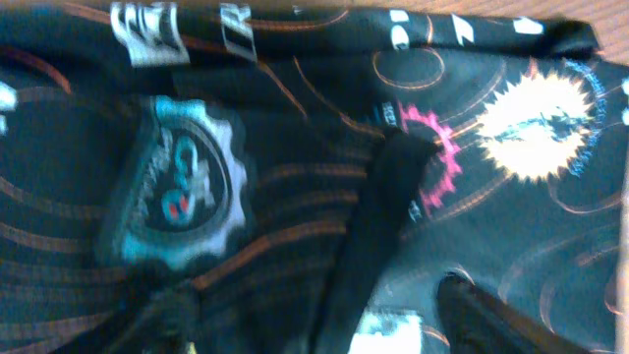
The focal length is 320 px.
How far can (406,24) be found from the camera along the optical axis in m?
0.12

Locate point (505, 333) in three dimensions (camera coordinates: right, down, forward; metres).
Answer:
(0.038, 0.032, 0.064)

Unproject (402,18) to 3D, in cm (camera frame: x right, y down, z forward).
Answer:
(3.1, -5.8, 11.4)

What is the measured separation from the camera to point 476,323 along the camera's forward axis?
0.245 feet

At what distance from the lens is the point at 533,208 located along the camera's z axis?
119 millimetres

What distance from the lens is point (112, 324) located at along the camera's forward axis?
2.45 inches

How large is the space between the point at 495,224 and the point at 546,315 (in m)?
0.04

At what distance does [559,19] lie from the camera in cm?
12.6

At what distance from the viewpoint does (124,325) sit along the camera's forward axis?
6.3 centimetres

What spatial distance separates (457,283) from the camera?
3.46 inches

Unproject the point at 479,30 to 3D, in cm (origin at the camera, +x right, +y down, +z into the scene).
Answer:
(6.0, -5.4, 11.7)

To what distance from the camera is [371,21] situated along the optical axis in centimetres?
11.3

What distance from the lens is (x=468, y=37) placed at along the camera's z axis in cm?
11.7
